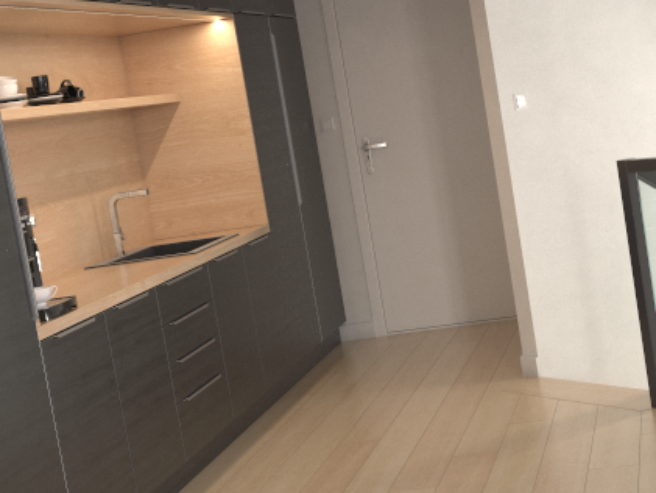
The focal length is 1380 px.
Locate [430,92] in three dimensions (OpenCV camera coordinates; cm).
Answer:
(59, -88, 787)

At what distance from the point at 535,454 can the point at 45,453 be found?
178cm

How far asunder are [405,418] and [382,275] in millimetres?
2169

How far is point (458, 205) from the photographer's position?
7930mm

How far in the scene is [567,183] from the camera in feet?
21.1

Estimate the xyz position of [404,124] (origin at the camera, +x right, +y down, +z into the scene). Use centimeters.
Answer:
(44, -70, 794)

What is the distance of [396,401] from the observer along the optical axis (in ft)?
20.9

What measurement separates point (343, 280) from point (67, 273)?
242cm

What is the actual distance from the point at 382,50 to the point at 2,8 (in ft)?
11.4

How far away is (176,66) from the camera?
6920 mm

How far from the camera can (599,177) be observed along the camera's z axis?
21.4 feet

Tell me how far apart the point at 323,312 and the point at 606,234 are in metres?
1.83

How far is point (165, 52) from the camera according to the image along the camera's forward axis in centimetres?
692

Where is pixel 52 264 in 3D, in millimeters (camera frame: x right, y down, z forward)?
(-1144, 73, 5933)

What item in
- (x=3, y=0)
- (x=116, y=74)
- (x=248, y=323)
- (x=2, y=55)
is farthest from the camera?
(x=116, y=74)

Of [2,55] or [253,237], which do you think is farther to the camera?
[253,237]

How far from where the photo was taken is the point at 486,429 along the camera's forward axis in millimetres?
5570

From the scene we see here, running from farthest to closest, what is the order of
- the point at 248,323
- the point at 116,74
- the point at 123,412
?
the point at 116,74
the point at 248,323
the point at 123,412

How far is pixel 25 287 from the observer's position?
4382 millimetres

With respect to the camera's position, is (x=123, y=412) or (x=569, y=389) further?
(x=569, y=389)

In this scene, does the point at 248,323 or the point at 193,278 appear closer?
the point at 193,278

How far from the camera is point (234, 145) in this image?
691 centimetres

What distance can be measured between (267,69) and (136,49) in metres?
0.70
